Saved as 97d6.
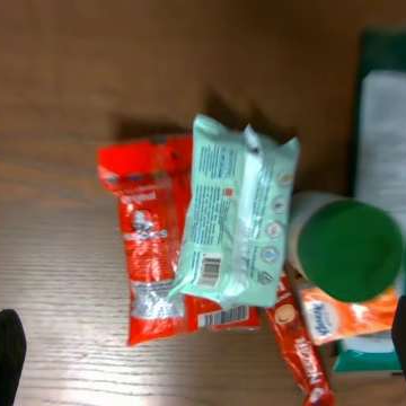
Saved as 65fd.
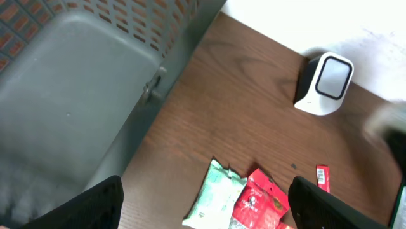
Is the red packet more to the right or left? right
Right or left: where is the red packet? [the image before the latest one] right
